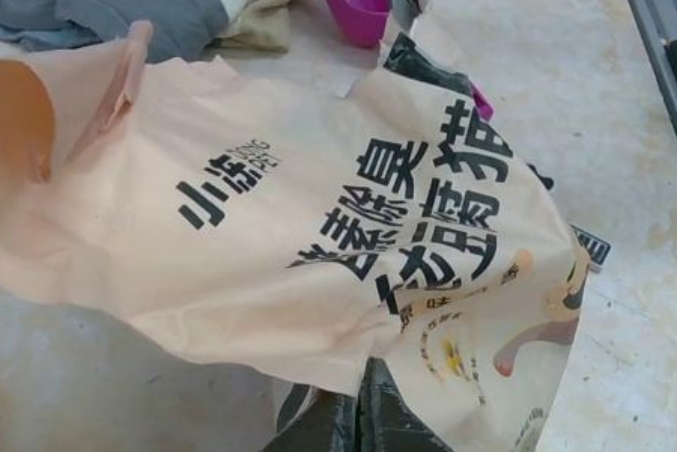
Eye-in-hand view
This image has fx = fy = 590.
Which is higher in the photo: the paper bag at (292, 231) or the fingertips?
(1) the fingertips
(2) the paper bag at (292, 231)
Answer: 2
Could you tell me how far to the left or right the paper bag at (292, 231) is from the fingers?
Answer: 0.7 inches left
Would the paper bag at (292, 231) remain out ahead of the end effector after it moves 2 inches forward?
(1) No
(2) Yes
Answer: 1
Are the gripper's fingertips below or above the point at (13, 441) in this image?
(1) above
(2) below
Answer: 1
